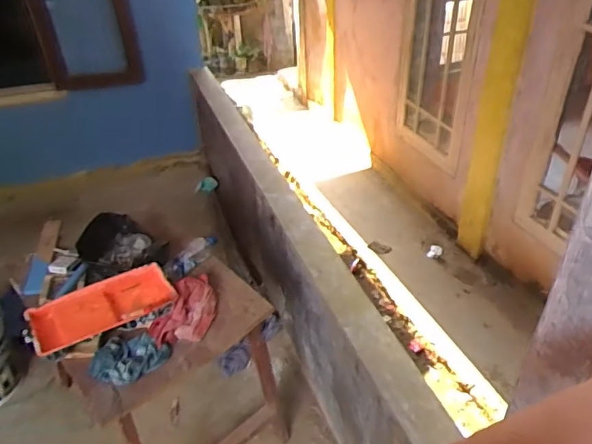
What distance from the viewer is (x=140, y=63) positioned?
2683mm

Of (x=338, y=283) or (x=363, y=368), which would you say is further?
(x=338, y=283)

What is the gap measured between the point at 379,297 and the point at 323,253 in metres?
1.49

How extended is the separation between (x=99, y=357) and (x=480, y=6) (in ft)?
7.92

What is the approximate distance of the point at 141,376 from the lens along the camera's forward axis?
1167 mm

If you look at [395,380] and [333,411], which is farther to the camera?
[333,411]

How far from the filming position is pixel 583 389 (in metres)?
0.32

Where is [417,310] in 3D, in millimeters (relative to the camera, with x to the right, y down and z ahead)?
(704, 513, 2869)

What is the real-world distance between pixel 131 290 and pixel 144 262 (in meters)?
0.09

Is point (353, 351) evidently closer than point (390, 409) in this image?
No

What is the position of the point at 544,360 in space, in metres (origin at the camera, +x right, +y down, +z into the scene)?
(0.245, 0.137, 0.479)

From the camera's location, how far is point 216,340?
1.30m

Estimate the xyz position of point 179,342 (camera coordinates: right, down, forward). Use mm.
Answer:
(-280, 292, 1249)

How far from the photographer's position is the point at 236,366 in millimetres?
1828

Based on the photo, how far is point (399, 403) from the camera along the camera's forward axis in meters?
1.12

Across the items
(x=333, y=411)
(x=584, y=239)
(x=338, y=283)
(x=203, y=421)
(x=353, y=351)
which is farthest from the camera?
(x=203, y=421)

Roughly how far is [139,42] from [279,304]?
1572 mm

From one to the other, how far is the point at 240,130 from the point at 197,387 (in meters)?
1.10

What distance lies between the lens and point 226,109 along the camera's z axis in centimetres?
232.7

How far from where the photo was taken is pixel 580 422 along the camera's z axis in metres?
0.30

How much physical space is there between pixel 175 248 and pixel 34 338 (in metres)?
0.40

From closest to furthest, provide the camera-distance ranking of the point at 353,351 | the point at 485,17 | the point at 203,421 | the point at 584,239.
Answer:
the point at 584,239 → the point at 353,351 → the point at 203,421 → the point at 485,17

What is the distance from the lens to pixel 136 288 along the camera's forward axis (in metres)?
1.33
